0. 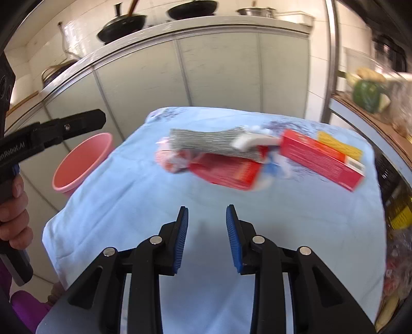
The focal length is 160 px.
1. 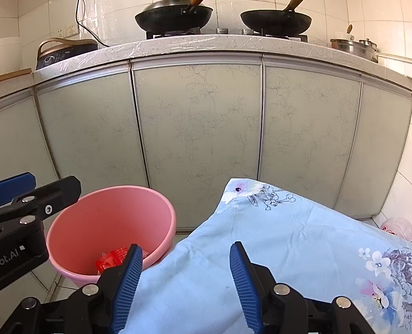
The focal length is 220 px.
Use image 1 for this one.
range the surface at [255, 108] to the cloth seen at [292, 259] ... 505 mm
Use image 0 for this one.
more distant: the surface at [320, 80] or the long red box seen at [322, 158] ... The surface at [320, 80]
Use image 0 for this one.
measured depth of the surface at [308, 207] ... 162 mm
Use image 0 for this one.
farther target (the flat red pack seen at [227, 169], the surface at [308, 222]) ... The flat red pack seen at [227, 169]
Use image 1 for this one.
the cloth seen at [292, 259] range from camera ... 261 mm
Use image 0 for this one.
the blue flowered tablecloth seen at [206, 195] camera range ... 203 mm
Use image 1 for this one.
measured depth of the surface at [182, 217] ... 855 mm
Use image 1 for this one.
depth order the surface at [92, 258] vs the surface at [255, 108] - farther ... The surface at [255, 108]
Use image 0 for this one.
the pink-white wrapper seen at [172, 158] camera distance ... 207 mm
